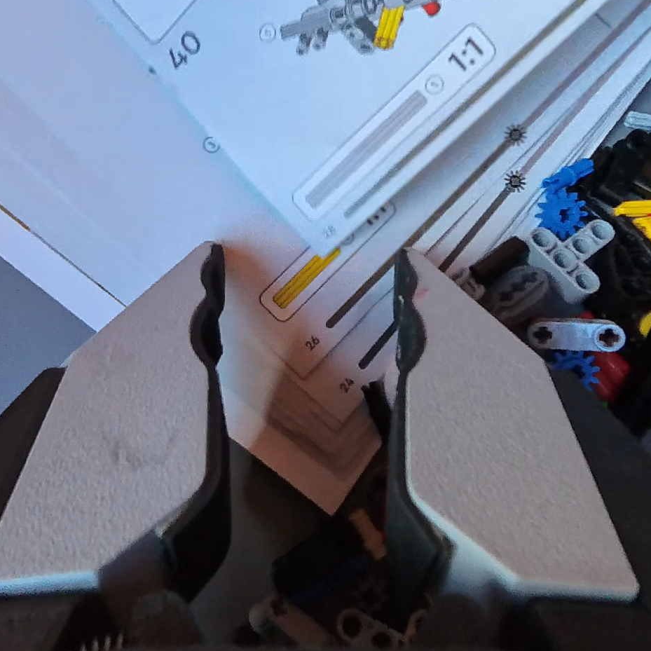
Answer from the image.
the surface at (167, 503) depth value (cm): 7.1
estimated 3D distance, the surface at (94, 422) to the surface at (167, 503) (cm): 2.0
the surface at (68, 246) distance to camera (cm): 14.8
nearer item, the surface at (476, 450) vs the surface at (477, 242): surface at (476, 450)
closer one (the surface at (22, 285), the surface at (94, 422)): surface at (94, 422)
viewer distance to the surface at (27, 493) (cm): 7.2
